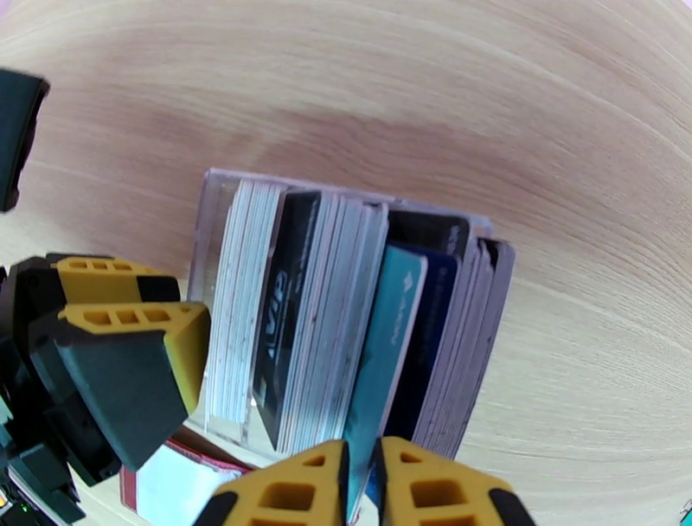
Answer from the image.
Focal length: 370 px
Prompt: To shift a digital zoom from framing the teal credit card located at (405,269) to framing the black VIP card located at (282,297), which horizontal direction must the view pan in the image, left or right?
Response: left

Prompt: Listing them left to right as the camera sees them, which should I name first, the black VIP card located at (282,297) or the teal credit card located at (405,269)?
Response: the black VIP card

